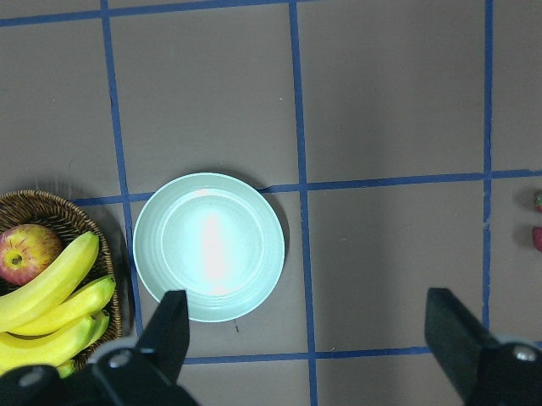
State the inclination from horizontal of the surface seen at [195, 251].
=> Approximately 2 deg.
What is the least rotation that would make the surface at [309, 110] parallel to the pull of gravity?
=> Approximately 90 deg.
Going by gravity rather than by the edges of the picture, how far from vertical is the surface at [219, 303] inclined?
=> Approximately 68 deg.
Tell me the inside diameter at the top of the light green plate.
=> Approximately 19cm.
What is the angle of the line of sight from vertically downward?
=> Approximately 8 deg.
